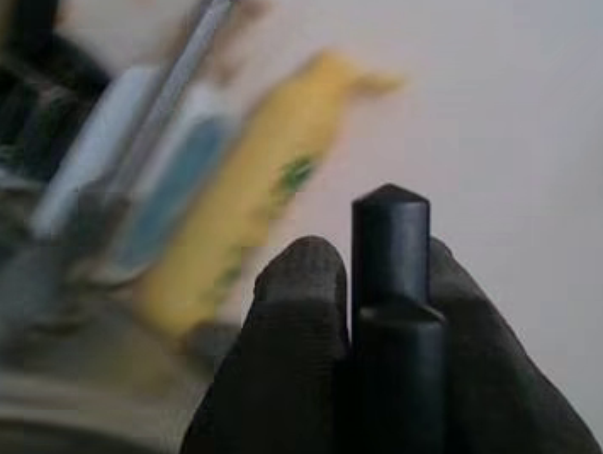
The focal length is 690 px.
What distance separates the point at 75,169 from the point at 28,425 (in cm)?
16.6

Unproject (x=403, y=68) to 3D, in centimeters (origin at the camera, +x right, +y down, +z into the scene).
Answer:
(6.2, -9.7, 42.2)

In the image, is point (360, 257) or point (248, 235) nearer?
point (360, 257)

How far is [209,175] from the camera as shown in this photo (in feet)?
1.33

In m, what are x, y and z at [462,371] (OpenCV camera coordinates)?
(0.016, 0.014, 0.069)

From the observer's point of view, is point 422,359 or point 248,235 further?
point 248,235

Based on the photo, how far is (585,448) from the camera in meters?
0.06

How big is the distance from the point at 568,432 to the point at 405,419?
1.6cm

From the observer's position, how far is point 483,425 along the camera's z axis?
0.205ft

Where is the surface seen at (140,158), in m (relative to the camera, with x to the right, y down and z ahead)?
(-0.080, -0.034, 0.341)

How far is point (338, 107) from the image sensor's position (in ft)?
1.36

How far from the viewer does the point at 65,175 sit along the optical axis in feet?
1.32

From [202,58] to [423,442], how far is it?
0.29 meters

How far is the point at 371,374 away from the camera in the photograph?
2.51 inches

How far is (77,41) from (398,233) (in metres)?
0.44

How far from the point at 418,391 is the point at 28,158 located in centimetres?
39.3

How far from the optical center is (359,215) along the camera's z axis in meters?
0.07

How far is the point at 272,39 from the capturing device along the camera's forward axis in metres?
0.43

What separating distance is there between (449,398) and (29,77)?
0.39m

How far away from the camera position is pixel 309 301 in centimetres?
7.8
